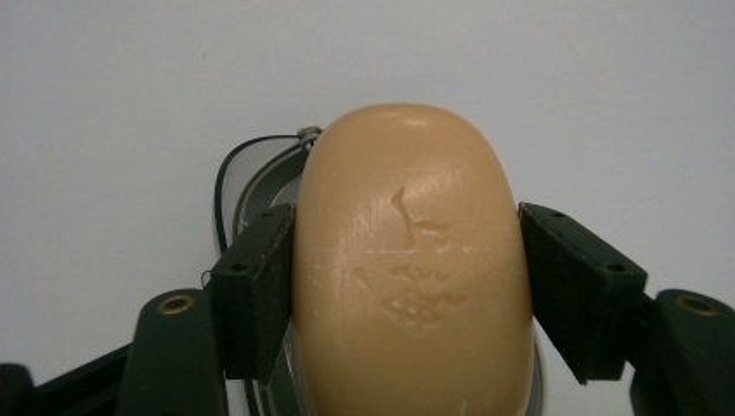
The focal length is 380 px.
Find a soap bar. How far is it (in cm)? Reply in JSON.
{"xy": [411, 295], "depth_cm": 7.5}
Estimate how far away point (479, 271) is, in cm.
7.8
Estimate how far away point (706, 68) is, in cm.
24.6
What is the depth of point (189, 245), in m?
0.170
